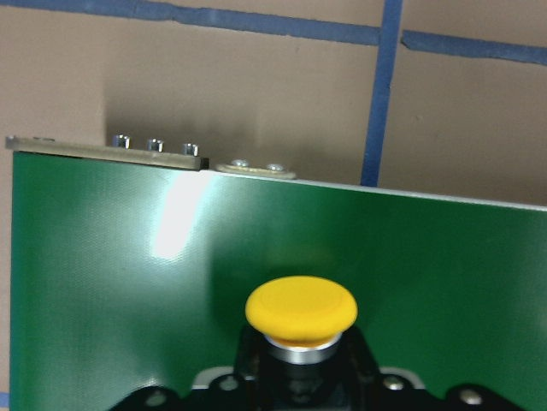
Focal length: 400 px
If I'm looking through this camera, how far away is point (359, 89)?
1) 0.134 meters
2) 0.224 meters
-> 2)
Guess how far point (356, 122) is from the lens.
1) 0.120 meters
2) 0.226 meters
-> 2)
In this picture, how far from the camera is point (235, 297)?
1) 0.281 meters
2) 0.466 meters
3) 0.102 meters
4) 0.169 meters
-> 4)
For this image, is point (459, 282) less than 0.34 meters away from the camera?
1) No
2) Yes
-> 2)
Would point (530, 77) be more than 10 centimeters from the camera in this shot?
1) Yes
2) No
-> 1)
